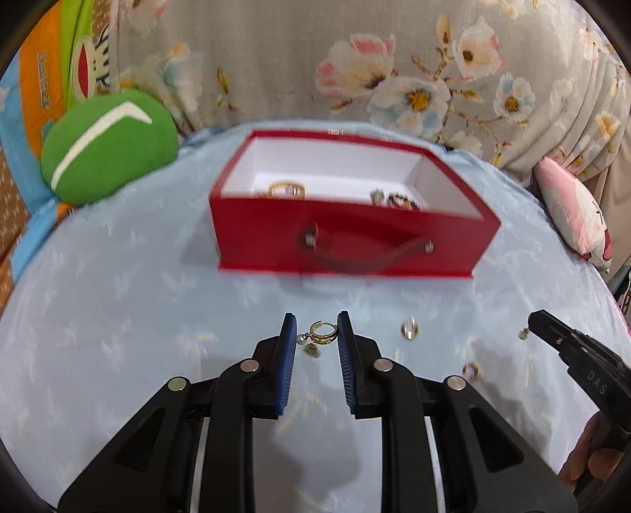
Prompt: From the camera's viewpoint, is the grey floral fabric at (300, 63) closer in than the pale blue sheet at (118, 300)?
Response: no

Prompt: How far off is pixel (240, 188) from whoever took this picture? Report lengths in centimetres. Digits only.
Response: 32.0

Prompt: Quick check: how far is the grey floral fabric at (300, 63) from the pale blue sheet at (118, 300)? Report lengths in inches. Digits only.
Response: 22.0

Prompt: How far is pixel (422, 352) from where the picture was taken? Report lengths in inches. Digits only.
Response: 8.0

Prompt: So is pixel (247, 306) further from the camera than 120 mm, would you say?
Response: yes

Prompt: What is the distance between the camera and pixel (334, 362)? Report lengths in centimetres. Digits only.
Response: 19.2

